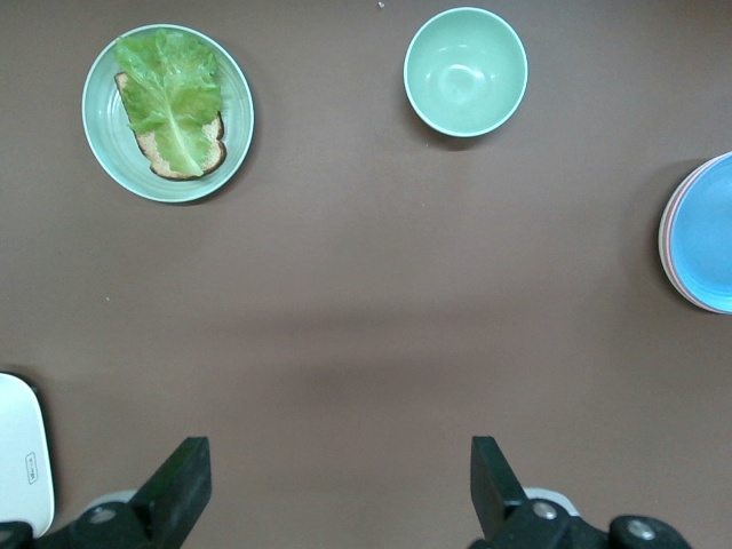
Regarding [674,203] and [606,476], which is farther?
[606,476]

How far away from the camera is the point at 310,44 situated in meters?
0.524

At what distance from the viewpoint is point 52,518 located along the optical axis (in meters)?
0.584

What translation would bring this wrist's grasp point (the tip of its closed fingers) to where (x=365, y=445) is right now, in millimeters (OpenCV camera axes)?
(5, 158, 423)

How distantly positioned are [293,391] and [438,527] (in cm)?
27.5

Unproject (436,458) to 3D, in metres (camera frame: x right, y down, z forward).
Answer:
(0.089, 0.238, 0.589)

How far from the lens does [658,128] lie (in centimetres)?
53.5

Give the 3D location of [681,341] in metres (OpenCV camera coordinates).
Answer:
(0.403, 0.080, 0.569)

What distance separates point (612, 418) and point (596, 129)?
37.1 cm

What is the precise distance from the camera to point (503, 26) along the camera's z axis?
474mm

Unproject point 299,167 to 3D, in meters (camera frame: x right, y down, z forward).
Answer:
(-0.086, -0.137, 0.542)

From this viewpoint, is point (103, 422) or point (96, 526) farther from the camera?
point (103, 422)

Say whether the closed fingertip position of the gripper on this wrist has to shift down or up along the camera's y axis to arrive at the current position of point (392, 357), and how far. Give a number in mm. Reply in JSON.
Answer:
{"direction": "down", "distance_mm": 38}

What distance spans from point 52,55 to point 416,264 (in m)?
0.506

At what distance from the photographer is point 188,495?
0.434 ft

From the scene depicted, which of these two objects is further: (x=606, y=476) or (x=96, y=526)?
(x=606, y=476)

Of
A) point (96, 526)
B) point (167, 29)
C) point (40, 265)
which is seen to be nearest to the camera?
point (96, 526)

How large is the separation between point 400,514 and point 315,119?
1.733 feet

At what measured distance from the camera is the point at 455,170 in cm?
54.2

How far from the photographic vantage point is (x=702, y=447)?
587mm

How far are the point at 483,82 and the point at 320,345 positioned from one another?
0.374 meters

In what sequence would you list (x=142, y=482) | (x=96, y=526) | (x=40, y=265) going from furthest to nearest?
(x=142, y=482) → (x=40, y=265) → (x=96, y=526)

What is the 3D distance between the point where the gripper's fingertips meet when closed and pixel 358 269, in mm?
400

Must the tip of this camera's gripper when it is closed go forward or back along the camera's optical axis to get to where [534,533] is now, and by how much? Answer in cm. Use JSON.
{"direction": "back", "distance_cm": 6.8}

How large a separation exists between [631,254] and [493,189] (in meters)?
0.195

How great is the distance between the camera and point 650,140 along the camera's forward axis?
0.537 meters

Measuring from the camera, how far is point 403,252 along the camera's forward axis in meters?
0.554
